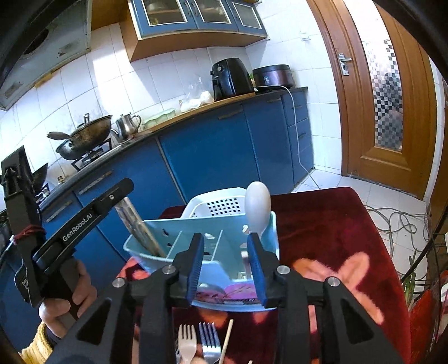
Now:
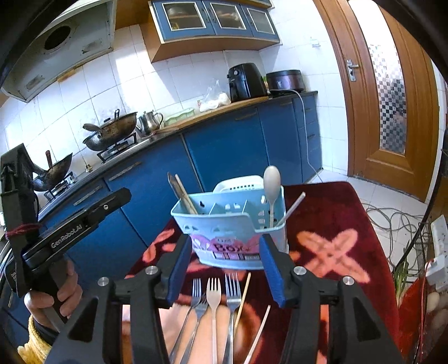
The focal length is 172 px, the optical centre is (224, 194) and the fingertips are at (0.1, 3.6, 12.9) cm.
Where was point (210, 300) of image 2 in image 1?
[183, 352]
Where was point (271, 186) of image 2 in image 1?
[256, 212]
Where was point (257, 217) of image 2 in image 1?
[238, 249]
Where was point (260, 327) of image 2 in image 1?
out of view
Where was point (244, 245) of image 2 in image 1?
[220, 292]
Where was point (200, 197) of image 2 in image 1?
[164, 223]
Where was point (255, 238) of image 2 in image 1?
[232, 286]
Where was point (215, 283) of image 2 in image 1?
[188, 330]
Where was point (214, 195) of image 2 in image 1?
[181, 222]
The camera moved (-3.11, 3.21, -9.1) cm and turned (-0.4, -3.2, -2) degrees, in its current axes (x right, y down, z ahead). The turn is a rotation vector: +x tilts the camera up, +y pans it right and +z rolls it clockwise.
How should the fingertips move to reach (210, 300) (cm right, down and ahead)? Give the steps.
Match in image 1: (183, 352)
Lens distortion: too large to triangulate
Depth ≈ 25.3 cm
Right of the camera ≈ -2.4 cm
Down from the camera ≈ 18.2 cm
From the fingertips = (right, down, depth) - fingertips = (-2.4, 18.2, 25.3) - (0.1, 3.6, 12.9) = (-2.5, 14.6, 12.4) cm
Is that point where the fingertips would close? no
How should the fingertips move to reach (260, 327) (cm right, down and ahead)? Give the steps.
Match in image 1: out of view, so can't triangulate
Depth ≈ 19.6 cm
Right of the camera ≈ 5.4 cm
Down from the camera ≈ 19.8 cm
From the fingertips = (right, down, depth) - fingertips = (5.4, 19.8, 19.6) - (0.1, 3.6, 12.9) = (5.3, 16.2, 6.7) cm
Is that point where the fingertips would close? no
